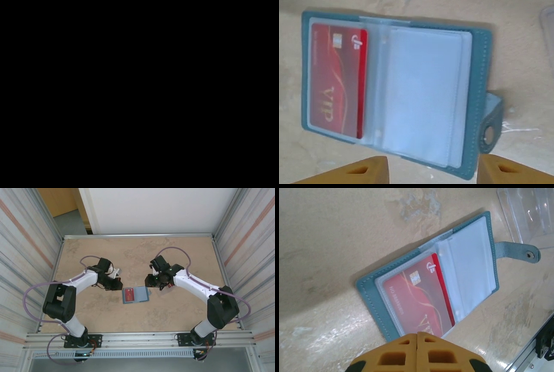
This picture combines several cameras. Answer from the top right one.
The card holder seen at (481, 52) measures 0.10 m across.
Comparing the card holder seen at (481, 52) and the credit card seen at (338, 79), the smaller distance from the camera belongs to the card holder.
